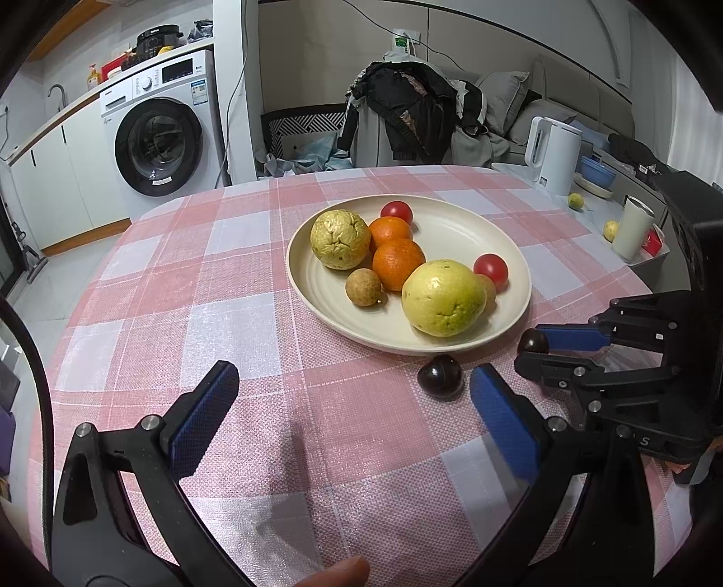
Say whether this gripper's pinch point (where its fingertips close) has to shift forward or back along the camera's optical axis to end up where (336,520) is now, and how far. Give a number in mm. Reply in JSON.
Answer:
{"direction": "back", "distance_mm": 34}

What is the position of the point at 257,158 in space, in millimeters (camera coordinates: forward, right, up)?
(1134, -446, 572)

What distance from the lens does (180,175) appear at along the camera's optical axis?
0.969 metres

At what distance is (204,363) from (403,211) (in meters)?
0.215

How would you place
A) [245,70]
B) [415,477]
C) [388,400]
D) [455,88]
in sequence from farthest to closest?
[455,88] → [245,70] → [388,400] → [415,477]

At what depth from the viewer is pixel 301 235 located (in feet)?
0.759

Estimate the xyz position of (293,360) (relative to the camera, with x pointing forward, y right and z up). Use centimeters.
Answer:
(16.8, -3.8, -4.9)

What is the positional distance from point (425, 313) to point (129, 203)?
1.488 meters

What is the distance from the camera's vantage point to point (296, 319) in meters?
0.193

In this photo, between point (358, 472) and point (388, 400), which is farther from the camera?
point (388, 400)

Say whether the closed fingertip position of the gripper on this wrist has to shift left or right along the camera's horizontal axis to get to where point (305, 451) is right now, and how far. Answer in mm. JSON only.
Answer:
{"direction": "left", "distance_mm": 25}

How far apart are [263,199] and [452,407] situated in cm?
33.1

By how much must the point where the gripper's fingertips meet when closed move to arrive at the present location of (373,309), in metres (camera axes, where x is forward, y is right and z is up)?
(0.065, 0.013, 0.015)

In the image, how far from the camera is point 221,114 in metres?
0.917

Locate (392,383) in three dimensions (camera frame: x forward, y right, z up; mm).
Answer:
(156, 22, -60)

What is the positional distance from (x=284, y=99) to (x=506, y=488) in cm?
177.3

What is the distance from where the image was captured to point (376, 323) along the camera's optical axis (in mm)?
186

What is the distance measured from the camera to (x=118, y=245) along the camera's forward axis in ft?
0.917

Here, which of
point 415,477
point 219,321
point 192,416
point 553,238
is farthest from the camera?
point 553,238

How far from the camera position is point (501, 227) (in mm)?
292

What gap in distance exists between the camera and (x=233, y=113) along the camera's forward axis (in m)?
0.934

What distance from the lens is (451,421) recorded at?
13.5 centimetres

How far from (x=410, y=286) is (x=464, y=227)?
14.1cm

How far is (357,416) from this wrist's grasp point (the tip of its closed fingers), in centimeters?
4.0

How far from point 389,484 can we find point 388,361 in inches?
3.01

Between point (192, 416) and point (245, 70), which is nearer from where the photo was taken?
point (192, 416)

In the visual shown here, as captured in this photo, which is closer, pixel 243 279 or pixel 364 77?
pixel 243 279
